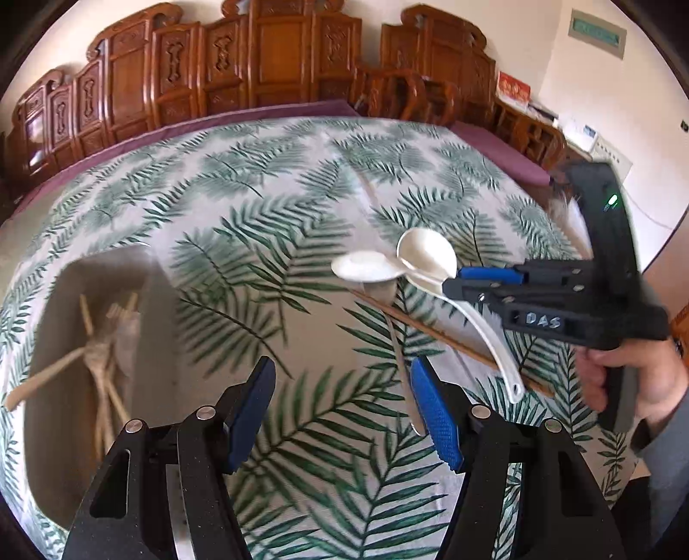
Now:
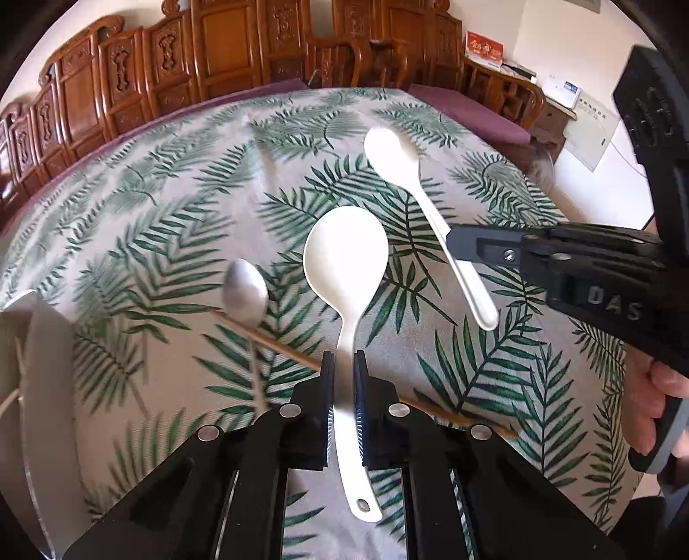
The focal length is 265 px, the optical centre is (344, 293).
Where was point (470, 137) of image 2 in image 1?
[508, 181]
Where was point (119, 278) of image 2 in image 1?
[237, 254]
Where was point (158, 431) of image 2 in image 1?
[304, 387]
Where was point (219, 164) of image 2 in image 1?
[318, 173]
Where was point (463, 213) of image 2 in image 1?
[510, 245]
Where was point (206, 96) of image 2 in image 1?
[255, 103]
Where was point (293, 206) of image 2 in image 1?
[396, 221]
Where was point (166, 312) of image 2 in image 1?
[301, 288]
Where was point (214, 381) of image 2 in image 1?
[359, 344]
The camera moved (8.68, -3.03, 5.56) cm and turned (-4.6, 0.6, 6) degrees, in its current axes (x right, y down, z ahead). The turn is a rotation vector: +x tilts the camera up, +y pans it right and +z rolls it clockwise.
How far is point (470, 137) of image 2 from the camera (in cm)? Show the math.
Same point in image 1: (508, 181)
Lens distortion: too large to triangulate
Estimated depth ≈ 34.3 cm
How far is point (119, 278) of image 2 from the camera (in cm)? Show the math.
Same point in image 1: (237, 254)
Lens distortion: too large to triangulate
Estimated depth ≈ 16.4 cm
